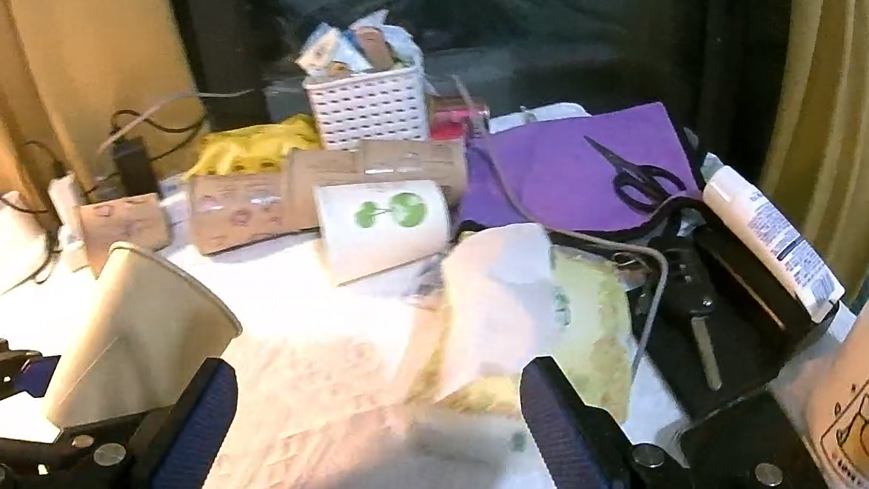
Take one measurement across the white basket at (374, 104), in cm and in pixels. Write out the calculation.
Actual size ~ 9.7 cm
Edge pixels: (314, 114), (425, 102)
Apparent size = sqrt((425 - 314)**2 + (114 - 102)**2) = 112 px
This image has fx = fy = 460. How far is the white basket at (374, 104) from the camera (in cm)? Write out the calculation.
Distance from the camera = focal length * actual size / apparent size = 460 * 9.7 / 112 = 39.8 cm
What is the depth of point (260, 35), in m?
0.468
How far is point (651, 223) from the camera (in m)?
0.277
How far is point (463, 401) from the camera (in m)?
0.175
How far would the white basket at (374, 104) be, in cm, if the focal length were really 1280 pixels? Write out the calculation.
Distance from the camera = focal length * actual size / apparent size = 1280 * 9.7 / 112 = 110.9 cm
